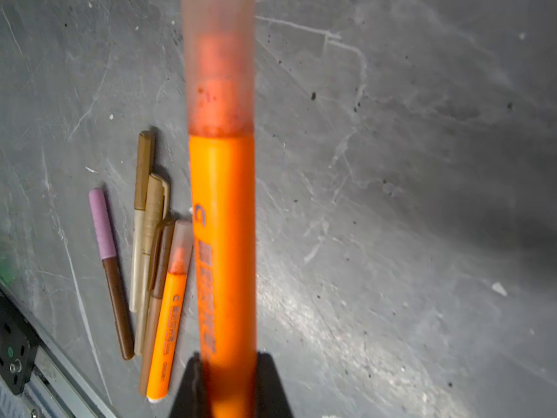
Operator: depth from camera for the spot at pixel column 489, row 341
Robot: 17.6 cm.
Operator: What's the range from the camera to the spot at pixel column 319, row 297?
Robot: 20.5 cm.
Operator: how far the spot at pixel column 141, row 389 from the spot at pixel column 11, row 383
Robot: 20.3 cm.
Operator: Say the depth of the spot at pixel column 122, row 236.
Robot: 26.7 cm.
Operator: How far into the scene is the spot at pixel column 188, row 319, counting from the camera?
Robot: 24.4 cm.
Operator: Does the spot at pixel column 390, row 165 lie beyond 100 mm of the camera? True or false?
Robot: True.
